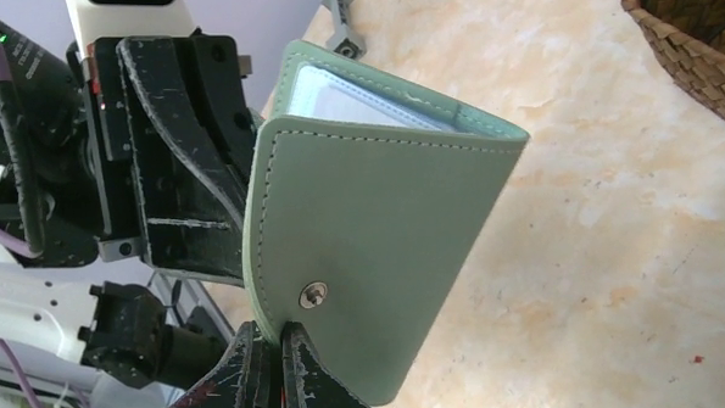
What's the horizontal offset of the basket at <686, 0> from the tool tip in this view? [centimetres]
right 21.0
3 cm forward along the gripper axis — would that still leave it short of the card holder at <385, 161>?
No.
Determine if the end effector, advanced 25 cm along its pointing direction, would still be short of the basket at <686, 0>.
No.
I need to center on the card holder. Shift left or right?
right
